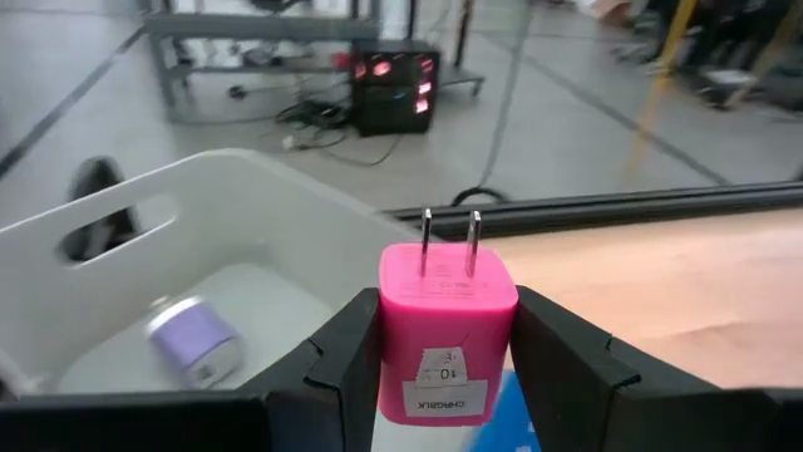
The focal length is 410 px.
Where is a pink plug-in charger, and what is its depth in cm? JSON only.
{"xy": [447, 289], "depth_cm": 9.8}
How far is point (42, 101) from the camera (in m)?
2.35
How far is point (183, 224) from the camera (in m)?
0.24
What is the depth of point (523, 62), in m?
4.04
